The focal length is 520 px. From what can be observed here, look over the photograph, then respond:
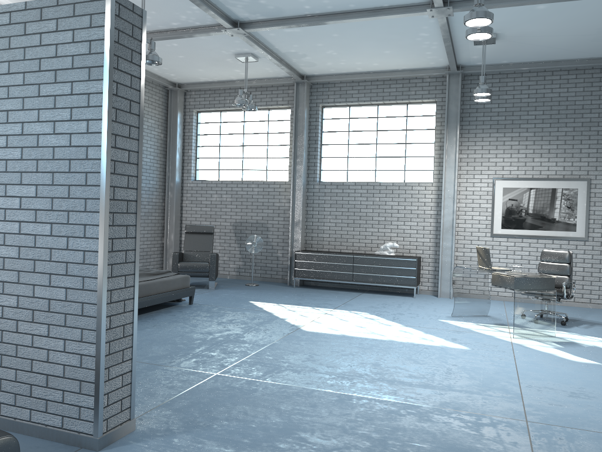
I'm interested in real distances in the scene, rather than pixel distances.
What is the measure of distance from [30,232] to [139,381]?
158 cm

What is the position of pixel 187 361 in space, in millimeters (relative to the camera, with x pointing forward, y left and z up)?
(4638, 1007, -1200)

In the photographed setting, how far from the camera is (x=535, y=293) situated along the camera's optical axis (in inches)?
240

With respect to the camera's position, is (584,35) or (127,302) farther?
(584,35)

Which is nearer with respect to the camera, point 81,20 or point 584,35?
point 81,20

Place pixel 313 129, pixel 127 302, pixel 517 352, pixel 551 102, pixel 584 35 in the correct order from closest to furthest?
1. pixel 127 302
2. pixel 517 352
3. pixel 584 35
4. pixel 551 102
5. pixel 313 129

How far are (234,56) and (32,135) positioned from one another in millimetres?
6195

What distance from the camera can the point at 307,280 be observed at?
10.2 m

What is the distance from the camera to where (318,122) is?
1007cm

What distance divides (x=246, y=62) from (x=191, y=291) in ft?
13.1

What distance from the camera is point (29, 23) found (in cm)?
300

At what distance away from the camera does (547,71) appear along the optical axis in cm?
871

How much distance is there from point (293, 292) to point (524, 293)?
412 centimetres

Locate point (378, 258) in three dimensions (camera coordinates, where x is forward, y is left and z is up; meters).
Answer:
(9.16, -1.36, -0.57)

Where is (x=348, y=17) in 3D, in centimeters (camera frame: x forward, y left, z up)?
(677, -62, 270)

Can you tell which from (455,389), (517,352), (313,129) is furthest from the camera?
(313,129)

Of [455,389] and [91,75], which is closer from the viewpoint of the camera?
[91,75]

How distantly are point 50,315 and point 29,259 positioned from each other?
0.35m

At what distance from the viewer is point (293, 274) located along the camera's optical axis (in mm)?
9676

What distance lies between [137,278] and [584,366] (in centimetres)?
418

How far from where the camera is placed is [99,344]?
9.30 feet

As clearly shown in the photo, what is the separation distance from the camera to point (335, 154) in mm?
10164

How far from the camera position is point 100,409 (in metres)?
2.85
